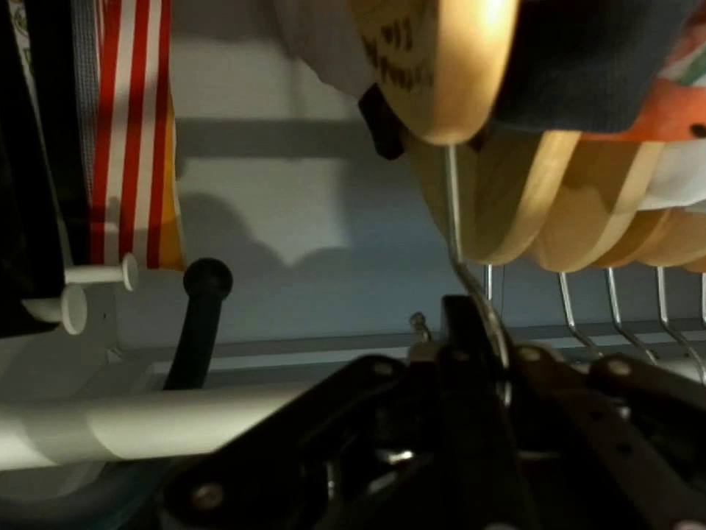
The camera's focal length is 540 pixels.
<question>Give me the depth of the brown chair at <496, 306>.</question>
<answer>Not in frame</answer>
<question>Give a pixel on a dark cloth, and its distance along the optical axis in inches.</question>
<answer><591, 65>, 5.3 in</answer>
<question>Less than 10 in from the camera: is that where point <659, 68> is? Yes or no?</question>
<answer>Yes</answer>
<question>Is there a ball-ended dark rod in this image? Yes or no?</question>
<answer>Yes</answer>
